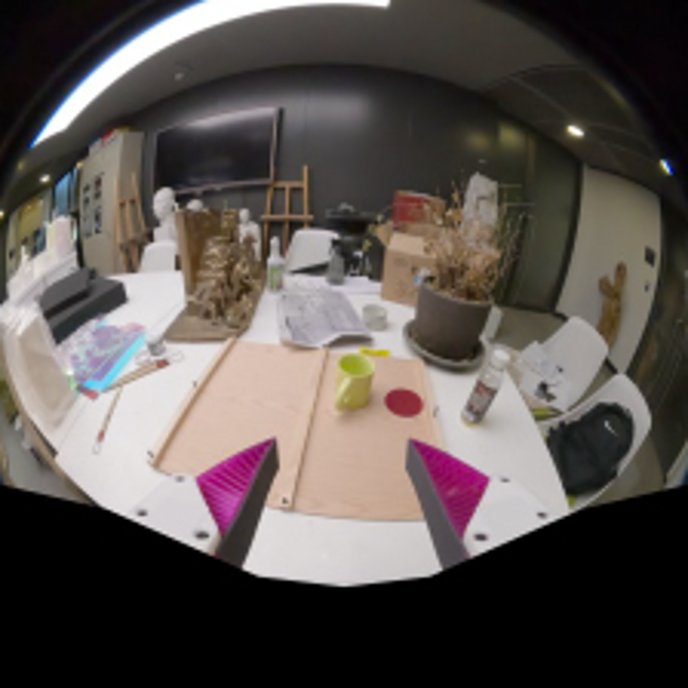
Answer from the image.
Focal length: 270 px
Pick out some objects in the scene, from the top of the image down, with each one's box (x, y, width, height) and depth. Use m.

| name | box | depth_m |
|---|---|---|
| black television | [157, 108, 123, 86] | 1.944 |
| wooden easel | [261, 166, 52, 89] | 2.411 |
| potted dried plant | [412, 194, 104, 168] | 0.720 |
| brown relief sculpture | [166, 209, 98, 132] | 0.736 |
| white chair | [286, 227, 52, 46] | 1.975 |
| cardboard box | [381, 233, 55, 74] | 0.971 |
| white chair | [138, 240, 40, 33] | 1.639 |
| newspaper | [276, 289, 96, 58] | 0.900 |
| wooden board | [154, 341, 288, 178] | 0.456 |
| newspaper | [519, 341, 52, 71] | 1.132 |
| yellow-green mug | [335, 353, 40, 59] | 0.603 |
| red round coaster | [384, 390, 40, 28] | 0.598 |

